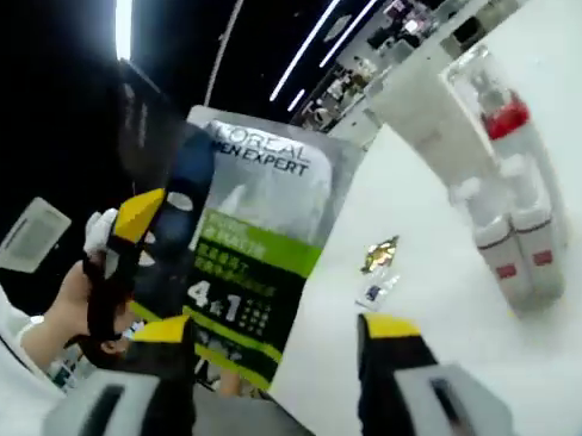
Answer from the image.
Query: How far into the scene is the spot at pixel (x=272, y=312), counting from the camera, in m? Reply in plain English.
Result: The range from the camera to the spot at pixel (x=272, y=312) is 0.127 meters.
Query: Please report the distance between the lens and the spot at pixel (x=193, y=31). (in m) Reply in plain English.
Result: The depth of the spot at pixel (x=193, y=31) is 2.062 meters.
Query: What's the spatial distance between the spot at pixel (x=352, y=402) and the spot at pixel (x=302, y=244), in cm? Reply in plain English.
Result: The direct distance between the spot at pixel (x=352, y=402) and the spot at pixel (x=302, y=244) works out to 19.5 centimeters.
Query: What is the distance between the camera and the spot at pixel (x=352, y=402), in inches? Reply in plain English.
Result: The spot at pixel (x=352, y=402) sits 7.7 inches from the camera.
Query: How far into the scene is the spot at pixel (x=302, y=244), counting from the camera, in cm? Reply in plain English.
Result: The range from the camera to the spot at pixel (x=302, y=244) is 12.8 centimeters.
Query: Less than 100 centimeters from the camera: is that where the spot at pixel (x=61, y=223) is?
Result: nope
